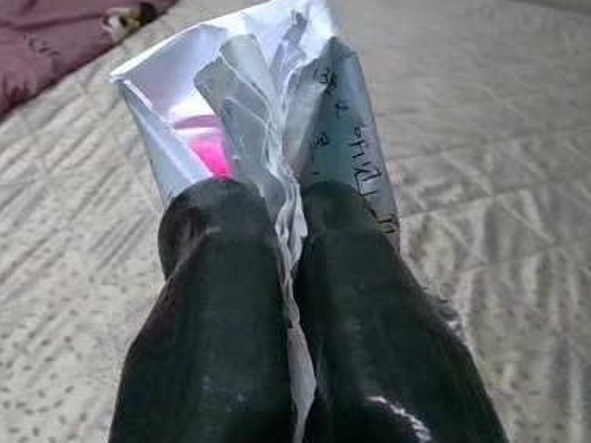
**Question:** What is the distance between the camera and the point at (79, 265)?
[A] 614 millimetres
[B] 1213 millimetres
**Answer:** A

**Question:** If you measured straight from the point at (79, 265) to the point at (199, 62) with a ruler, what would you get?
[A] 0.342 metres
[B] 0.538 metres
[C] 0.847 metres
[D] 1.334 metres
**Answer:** B

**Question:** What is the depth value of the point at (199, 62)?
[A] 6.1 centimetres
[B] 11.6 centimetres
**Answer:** B

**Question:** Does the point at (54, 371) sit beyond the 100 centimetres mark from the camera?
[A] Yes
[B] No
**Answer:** B

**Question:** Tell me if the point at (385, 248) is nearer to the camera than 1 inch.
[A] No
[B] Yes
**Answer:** A

